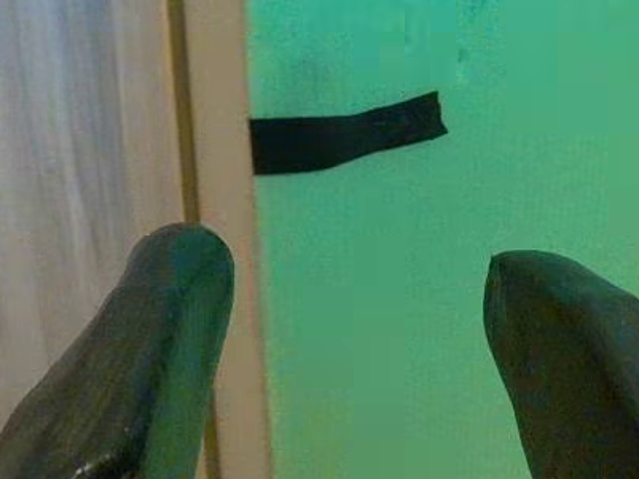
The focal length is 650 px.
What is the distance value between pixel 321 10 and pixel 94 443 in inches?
6.19

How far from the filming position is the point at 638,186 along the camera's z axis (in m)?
0.238

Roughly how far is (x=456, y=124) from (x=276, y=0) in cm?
7.1

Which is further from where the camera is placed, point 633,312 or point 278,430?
point 278,430

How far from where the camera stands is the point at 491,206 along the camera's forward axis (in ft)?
0.737

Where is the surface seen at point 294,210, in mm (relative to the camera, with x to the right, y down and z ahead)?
(-8, -9, 207)

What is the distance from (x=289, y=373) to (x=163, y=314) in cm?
15.9

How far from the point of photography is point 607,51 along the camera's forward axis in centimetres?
21.7

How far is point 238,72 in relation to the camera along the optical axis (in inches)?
7.58

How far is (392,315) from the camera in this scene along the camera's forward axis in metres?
0.229

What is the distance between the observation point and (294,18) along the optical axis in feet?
0.614

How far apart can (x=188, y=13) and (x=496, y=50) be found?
184 millimetres

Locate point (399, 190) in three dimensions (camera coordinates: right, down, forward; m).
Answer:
(0.026, -0.016, 0.214)

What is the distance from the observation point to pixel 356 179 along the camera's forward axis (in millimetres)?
209

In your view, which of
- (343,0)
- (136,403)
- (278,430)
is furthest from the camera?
(278,430)

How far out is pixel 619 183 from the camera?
0.235 metres

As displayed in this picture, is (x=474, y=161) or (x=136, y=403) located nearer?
(x=136, y=403)

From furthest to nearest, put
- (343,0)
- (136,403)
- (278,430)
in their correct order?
1. (278,430)
2. (343,0)
3. (136,403)

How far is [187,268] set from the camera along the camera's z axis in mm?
84

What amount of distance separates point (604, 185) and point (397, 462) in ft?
0.424

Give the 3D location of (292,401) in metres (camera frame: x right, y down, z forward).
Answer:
(-0.010, 0.057, 0.230)

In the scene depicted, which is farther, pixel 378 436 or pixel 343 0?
pixel 378 436

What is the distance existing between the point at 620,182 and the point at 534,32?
0.067m
